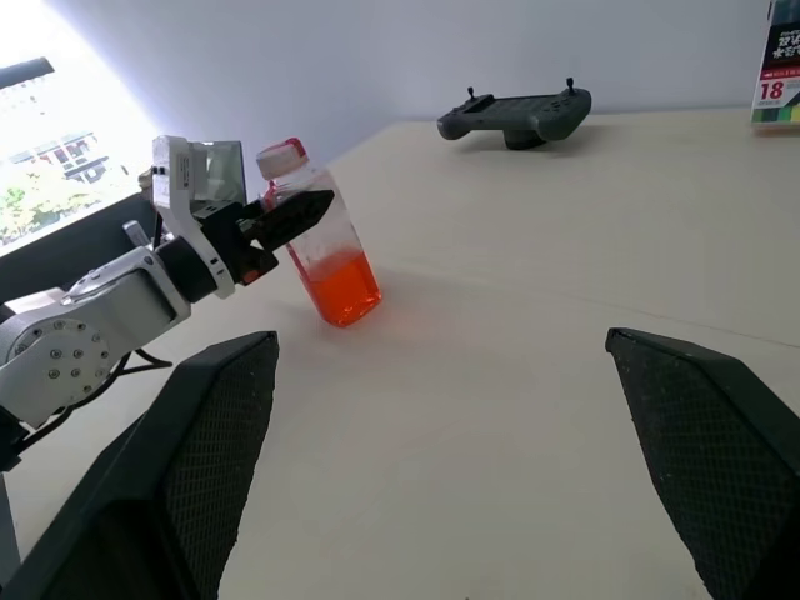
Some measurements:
<question>Let's figure out how wide the cap is.</question>
<answer>2.3 cm</answer>
<question>how long is the cap actually, not in the image
(A) 2.3 cm
(B) 3.7 cm</question>
<answer>B</answer>
<question>How far back from the lens is the cap?
(A) 128.0 cm
(B) 237.5 cm
(C) 69.0 cm
(D) 37.2 cm</question>
<answer>D</answer>
<question>how far the cap at (284, 156) from the bottle at (329, 256)
(A) 2.7 cm
(B) 16.0 cm
(C) 8.8 cm
(D) 4.9 cm</question>
<answer>C</answer>
